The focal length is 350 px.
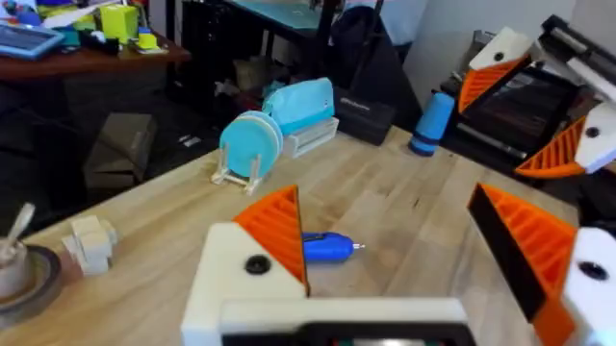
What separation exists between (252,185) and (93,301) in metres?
0.318

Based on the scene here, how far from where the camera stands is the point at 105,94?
2597 mm

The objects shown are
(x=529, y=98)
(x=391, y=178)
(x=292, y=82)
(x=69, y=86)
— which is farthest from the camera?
(x=69, y=86)

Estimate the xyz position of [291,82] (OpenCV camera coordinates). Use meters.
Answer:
(-0.097, -0.648, 2.407)

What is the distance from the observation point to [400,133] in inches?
41.47

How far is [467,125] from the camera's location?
70.70 inches

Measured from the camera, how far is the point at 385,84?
1.780 m

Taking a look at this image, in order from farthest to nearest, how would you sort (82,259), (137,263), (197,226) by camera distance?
1. (197,226)
2. (137,263)
3. (82,259)

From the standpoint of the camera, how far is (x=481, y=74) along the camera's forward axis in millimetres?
391

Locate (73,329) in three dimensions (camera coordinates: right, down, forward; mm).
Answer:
(-271, 179, 410)

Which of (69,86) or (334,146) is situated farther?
(69,86)

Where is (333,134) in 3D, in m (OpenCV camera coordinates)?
(0.075, -0.112, 0.928)

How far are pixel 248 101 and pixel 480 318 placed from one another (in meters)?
2.076

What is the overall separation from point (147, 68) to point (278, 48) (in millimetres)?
1226

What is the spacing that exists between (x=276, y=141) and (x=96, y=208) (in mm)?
324

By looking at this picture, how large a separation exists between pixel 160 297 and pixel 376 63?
5.160 ft

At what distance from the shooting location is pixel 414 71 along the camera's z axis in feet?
8.431

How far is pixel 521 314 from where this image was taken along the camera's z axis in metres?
0.573

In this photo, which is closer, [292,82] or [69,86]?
[292,82]

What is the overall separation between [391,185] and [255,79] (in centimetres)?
192.0

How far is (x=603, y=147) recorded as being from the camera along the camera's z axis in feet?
1.029

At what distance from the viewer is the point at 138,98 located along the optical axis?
265.0cm
